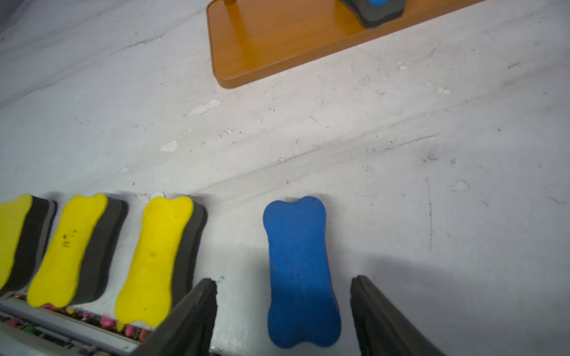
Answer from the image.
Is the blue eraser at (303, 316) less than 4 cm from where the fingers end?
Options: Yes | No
Yes

